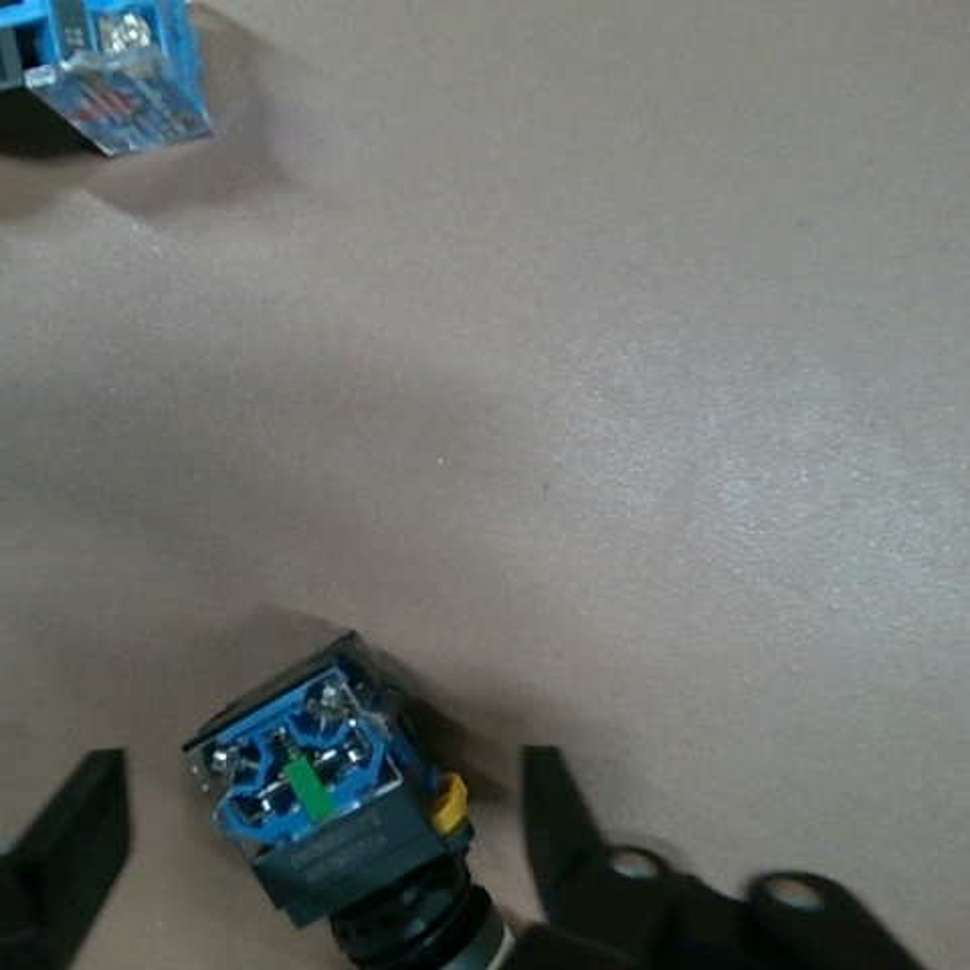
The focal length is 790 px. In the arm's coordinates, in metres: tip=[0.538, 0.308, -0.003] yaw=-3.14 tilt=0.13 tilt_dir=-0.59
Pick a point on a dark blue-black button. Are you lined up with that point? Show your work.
Dark blue-black button: at (322, 799)
Going straight down, the gripper lands at: (324, 772)
Offset right in the image ≈ 0.004 m
Offset up in the image ≈ 0.007 m (measured parallel to the ground, though from here the point appears below the landing spot)
Image right, in the arm's axes = (cos(yaw), sin(yaw)) = (cos(-3.14), sin(-3.14)) = (-1.000, -0.002)
Image up, in the arm's axes = (-sin(yaw), cos(yaw)) = (0.002, -1.000)
Move = offset right · image right + offset up · image up = 0.004 · (-1.000, -0.002) + 0.007 · (0.002, -1.000) = (-0.004, -0.007) m
Target = tip + move = (0.538, 0.308) + (-0.004, -0.007) = (0.534, 0.301) m
Distance to move = √((-0.004)² + (-0.007)²) = 0.008 m
Lined up (within 0.02 m)? 0.008 < 0.02, so yes
